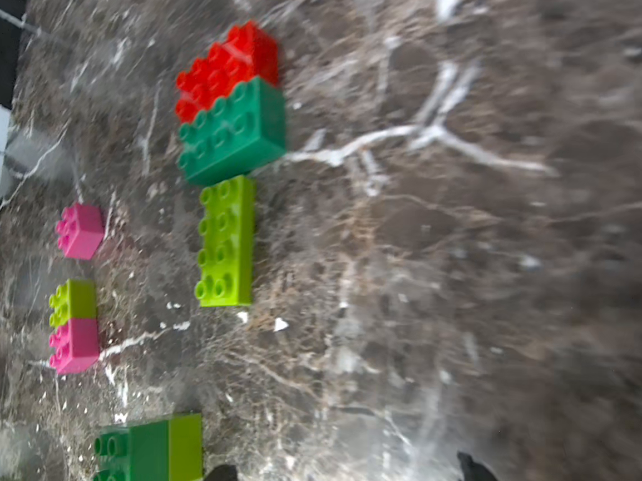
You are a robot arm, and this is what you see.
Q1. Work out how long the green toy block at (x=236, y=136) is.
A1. ~6.4 centimetres

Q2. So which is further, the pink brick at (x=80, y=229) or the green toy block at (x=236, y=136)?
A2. the pink brick

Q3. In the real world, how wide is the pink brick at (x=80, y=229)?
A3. ~4.1 centimetres

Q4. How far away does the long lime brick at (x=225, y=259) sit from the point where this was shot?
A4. ~19.0 centimetres

